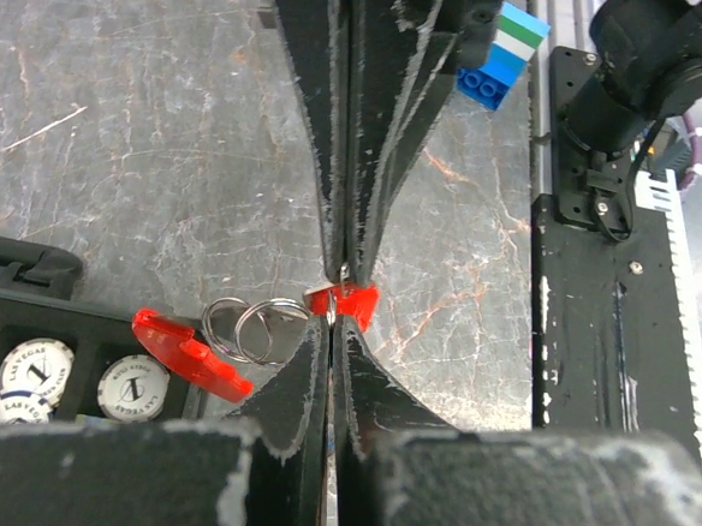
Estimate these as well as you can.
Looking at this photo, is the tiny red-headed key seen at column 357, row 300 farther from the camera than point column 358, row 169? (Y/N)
Y
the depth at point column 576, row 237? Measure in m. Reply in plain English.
Point column 576, row 237 lies at roughly 0.426 m from the camera.
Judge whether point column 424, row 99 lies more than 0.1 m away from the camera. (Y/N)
Y
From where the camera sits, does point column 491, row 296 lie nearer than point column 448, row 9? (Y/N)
N
